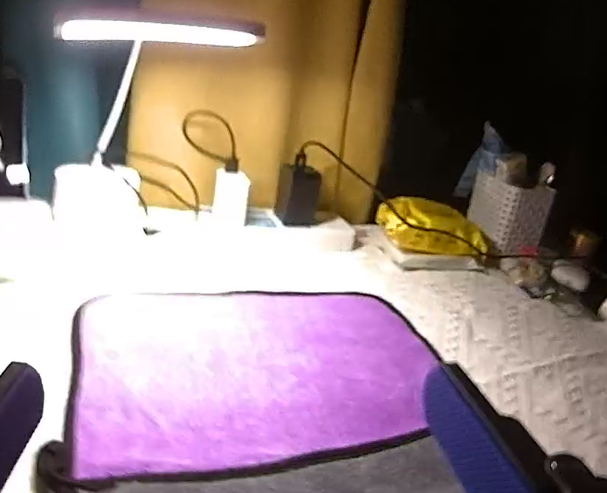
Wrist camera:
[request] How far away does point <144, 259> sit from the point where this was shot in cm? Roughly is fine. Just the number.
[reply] 45
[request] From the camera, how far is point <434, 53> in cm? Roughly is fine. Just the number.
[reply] 58
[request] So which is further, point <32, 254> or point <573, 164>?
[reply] point <573, 164>
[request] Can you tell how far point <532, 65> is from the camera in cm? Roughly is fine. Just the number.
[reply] 65
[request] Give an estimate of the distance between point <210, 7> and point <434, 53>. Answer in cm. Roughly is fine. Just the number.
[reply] 31
